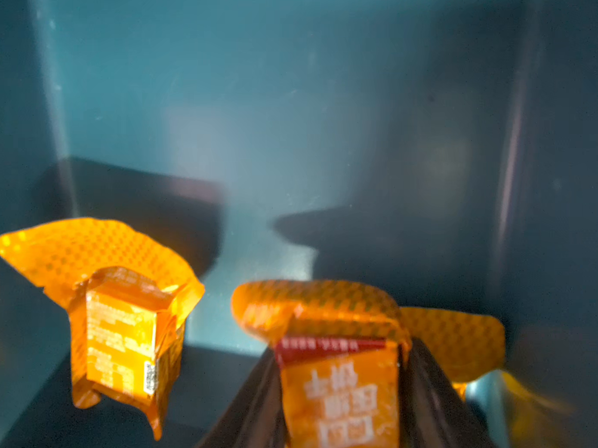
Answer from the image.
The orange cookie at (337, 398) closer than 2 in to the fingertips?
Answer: yes
